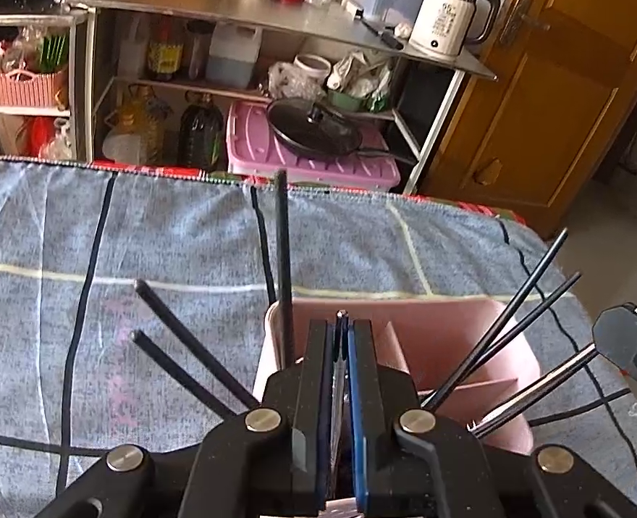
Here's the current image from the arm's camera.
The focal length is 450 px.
**Is a kettle visible? Answer yes or no.**
yes

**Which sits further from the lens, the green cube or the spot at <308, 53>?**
no green cube in view

**depth check: the blue checked cloth at pixel <22, 290> vs the spot at <405, 238>, which is farther**
spot at <405, 238>

**From this vantage point, how far off is the wooden door in mm?**
1073

**At which pixel can you see a metal shelf, and how far away, in mm?**
<275, 8>, 1087 millimeters

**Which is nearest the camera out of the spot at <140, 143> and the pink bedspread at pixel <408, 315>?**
pink bedspread not found

